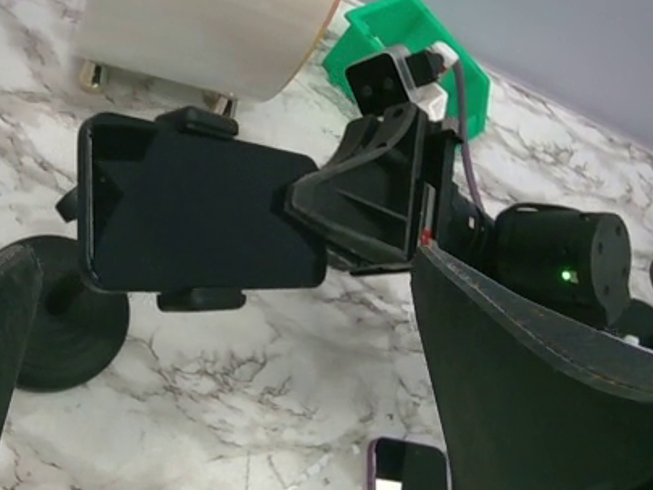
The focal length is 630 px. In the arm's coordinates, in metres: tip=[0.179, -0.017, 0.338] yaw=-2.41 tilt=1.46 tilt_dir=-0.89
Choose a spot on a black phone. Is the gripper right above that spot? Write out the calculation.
Black phone: at (178, 207)
Going straight down, the gripper lands at: (37, 467)
Offset right in the picture: about 0.016 m
Offset up in the picture: about 0.073 m
Picture right, in the arm's axes = (cos(yaw), sin(yaw)) = (cos(-2.41), sin(-2.41)) = (-0.744, -0.668)
Picture up, in the arm's axes = (-sin(yaw), cos(yaw)) = (0.668, -0.744)
Move = offset right * picture right + offset up * picture up = 0.016 * (-0.744, -0.668) + 0.073 * (0.668, -0.744) = (0.037, -0.065) m
New position = tip + move = (0.179, -0.017) + (0.037, -0.065) = (0.216, -0.082) m
Distance to move = sqrt(0.037^2 + (-0.065)^2) = 0.075 m
Lined up (within 0.02 m)? 0.075 >= 0.02, so no
